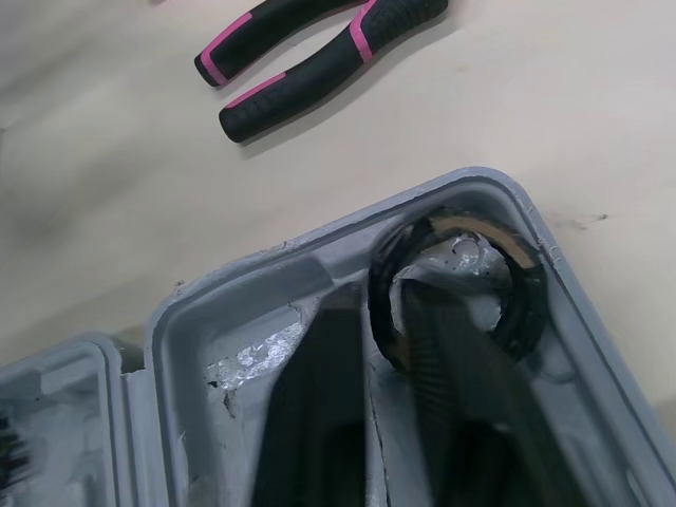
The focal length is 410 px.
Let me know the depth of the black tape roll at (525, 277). The black tape roll at (525, 277) sits about 10 cm away.
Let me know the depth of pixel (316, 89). Pixel (316, 89) sits about 16 cm away.
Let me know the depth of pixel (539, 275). Pixel (539, 275) sits about 10 cm away.
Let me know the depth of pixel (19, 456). Pixel (19, 456) sits about 15 cm away.
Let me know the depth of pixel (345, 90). Pixel (345, 90) sits about 16 cm away.
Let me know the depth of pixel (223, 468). Pixel (223, 468) sits about 12 cm away.
